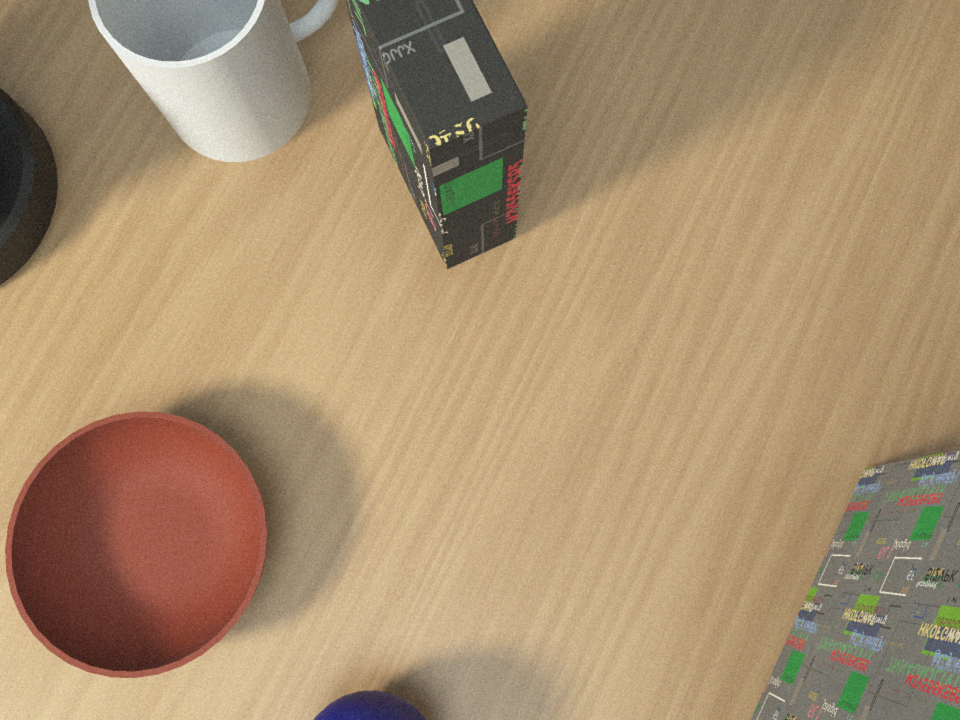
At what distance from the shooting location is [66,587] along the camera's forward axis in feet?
1.537

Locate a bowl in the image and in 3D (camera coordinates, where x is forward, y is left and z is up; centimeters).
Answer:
(136, 544), at (48.1, 17.7, -9.5)

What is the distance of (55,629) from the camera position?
45.1 centimetres

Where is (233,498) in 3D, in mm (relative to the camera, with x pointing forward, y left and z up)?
(479, 126, -71)

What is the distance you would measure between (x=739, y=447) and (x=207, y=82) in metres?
0.322

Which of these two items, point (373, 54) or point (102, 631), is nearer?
point (373, 54)

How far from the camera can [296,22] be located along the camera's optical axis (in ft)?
1.670

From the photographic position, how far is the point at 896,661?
0.351 meters

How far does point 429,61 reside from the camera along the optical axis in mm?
361

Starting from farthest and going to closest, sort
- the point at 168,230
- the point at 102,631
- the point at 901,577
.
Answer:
the point at 168,230, the point at 102,631, the point at 901,577

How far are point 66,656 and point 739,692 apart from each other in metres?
0.327

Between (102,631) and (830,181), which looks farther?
(830,181)

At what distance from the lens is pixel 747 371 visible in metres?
0.500

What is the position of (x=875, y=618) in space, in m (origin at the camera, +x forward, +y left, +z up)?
(0.387, -0.164, -0.107)

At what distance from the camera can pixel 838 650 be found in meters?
0.406

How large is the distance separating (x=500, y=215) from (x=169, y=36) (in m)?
0.213

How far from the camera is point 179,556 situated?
0.480m

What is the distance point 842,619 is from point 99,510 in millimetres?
368
